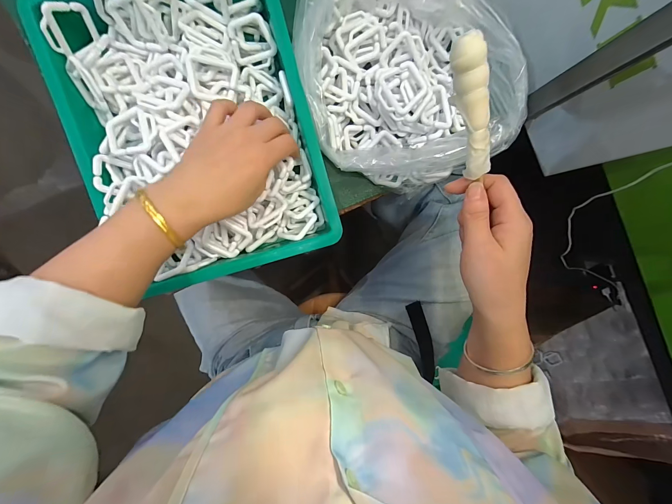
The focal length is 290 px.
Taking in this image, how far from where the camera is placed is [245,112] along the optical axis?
0.946 ft

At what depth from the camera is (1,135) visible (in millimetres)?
1339

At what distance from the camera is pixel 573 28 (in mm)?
354

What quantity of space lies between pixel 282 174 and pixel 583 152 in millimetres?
393

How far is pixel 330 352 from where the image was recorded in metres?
0.265

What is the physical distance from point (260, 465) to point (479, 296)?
21.2 cm

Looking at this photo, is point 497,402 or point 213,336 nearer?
point 497,402

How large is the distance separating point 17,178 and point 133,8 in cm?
179.2

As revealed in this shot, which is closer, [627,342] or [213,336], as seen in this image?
[213,336]

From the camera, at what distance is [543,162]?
448mm

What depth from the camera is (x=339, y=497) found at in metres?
0.169

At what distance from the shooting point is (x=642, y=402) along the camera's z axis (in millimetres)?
949

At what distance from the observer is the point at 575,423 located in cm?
110.5

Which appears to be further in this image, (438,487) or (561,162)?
(561,162)

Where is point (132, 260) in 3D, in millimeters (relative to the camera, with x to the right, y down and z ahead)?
(-166, 7, 234)

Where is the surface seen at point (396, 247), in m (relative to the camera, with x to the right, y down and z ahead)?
(0.116, -0.009, 0.550)

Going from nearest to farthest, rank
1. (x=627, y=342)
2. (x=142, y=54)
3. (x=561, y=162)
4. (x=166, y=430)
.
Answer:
1. (x=166, y=430)
2. (x=142, y=54)
3. (x=561, y=162)
4. (x=627, y=342)

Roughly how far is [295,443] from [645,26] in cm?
42.3

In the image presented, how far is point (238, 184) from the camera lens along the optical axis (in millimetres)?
267

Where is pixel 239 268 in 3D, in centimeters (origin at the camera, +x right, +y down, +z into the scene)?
(-12.4, 2.1, 36.7)

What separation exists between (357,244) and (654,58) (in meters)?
0.834

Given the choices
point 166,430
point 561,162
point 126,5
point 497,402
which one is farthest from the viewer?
point 561,162

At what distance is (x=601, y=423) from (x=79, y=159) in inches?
64.74
